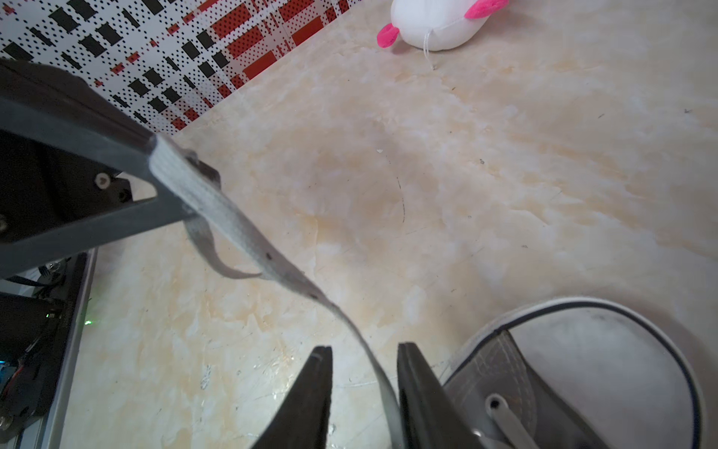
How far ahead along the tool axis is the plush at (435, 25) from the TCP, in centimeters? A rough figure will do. 26 cm
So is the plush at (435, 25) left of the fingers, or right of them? Right
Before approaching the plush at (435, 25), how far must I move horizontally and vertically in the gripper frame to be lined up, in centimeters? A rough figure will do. Right by 8 cm, up by 14 cm
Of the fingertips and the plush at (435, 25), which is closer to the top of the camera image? The plush at (435, 25)
